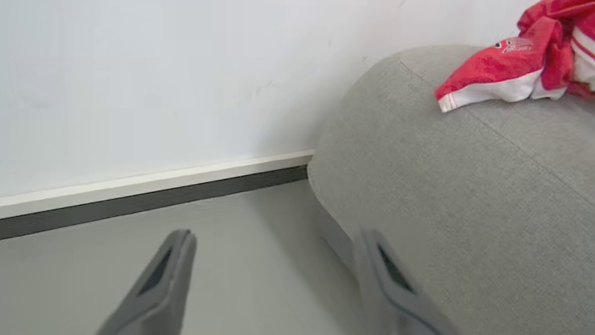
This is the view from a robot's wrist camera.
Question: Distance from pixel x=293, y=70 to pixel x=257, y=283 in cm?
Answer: The vector from pixel x=257, y=283 to pixel x=293, y=70 has a length of 32.2 centimetres.

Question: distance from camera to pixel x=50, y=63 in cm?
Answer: The camera sees pixel x=50, y=63 at a depth of 39.8 centimetres.

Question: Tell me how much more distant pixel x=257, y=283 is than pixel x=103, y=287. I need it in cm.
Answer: In this image, pixel x=257, y=283 is behind pixel x=103, y=287 by roughly 9.0 centimetres.

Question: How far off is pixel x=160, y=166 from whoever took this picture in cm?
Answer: Measured from the camera, pixel x=160, y=166 is 56.8 centimetres away.

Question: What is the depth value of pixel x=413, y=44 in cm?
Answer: Pixel x=413, y=44 is at a depth of 73.2 centimetres.

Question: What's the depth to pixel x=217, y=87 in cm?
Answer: In camera coordinates, pixel x=217, y=87 has a depth of 54.3 centimetres.

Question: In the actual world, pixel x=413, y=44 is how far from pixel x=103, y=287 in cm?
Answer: Taking depth into account, pixel x=413, y=44 and pixel x=103, y=287 are 64.0 centimetres apart.

